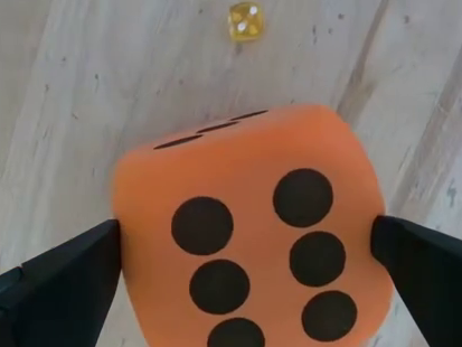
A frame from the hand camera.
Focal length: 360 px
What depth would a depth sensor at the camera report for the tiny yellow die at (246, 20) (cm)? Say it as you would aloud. fourteen centimetres
